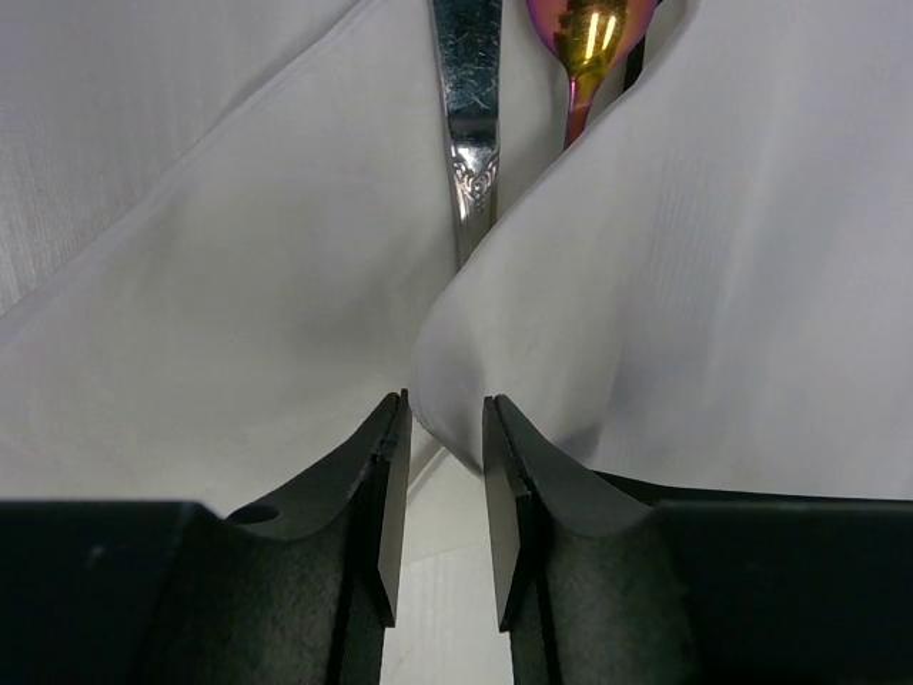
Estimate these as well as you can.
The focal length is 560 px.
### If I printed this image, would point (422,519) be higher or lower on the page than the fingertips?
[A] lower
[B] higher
A

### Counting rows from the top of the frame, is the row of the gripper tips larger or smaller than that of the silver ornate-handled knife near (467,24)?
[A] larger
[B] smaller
A

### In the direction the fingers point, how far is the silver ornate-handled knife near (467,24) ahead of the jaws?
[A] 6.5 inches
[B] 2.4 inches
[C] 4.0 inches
B

